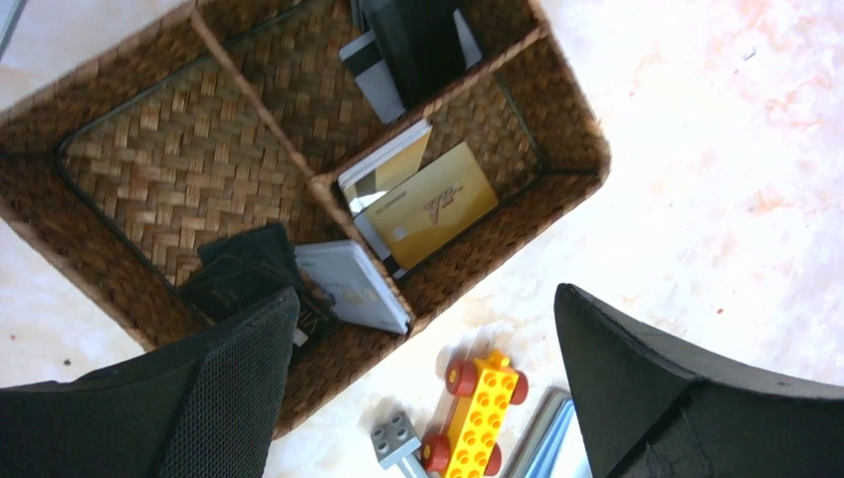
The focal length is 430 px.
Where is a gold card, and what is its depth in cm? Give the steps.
Pixel: (426, 211)
Opposite edges: (384, 241), (482, 173)
Apparent size = sqrt((482 - 384)**2 + (241 - 173)**2) = 119 px
Physical size ~ 8.8 cm
Distance from the camera = focal length * physical size / apparent size = 430 * 8.8 / 119 = 31.8 cm
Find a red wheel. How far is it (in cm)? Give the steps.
Pixel: (461, 373)
Opposite edges: (461, 359), (461, 395)
Apparent size = 395 - 359 = 36 px
Physical size ~ 2.6 cm
Distance from the camera = focal length * physical size / apparent size = 430 * 2.6 / 36 = 31.1 cm
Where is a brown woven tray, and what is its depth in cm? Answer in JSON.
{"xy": [188, 143], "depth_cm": 25.9}
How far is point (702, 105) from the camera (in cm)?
37.2
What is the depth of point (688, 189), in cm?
38.3
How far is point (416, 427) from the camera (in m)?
0.340
